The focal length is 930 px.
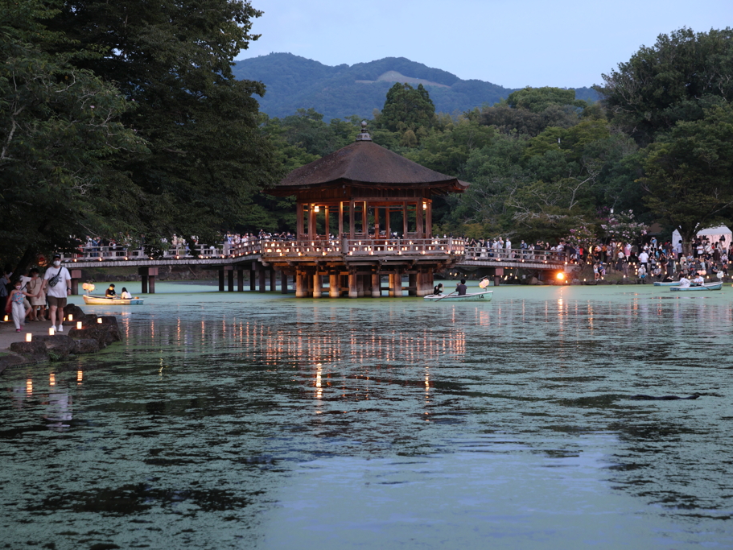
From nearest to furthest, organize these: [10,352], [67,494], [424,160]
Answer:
[67,494] → [10,352] → [424,160]

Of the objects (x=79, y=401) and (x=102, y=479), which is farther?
(x=79, y=401)

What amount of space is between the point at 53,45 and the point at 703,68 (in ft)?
152

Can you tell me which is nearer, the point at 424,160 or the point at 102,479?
the point at 102,479

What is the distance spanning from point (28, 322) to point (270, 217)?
46418 millimetres

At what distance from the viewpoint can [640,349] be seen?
16.7 meters

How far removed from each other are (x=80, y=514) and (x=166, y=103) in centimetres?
2098

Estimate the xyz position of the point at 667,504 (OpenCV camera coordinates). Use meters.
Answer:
(2.08, 1.59, 6.43)

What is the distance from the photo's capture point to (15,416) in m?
9.90

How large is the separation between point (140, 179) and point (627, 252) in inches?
1325

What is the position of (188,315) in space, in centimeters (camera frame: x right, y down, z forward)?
(-556, 126, 2886)

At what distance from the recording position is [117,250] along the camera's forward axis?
4718 cm

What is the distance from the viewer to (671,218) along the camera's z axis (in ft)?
173

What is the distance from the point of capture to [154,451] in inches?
321

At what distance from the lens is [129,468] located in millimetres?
7511

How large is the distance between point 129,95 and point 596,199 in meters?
41.1

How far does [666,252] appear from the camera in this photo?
5068 centimetres

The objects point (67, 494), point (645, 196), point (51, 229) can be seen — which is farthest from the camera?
point (645, 196)

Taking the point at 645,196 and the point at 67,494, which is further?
the point at 645,196

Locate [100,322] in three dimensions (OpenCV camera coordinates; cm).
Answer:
(-580, 103, 2011)

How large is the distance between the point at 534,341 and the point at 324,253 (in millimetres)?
20892

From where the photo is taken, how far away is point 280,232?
69746 millimetres

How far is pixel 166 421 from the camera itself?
381 inches
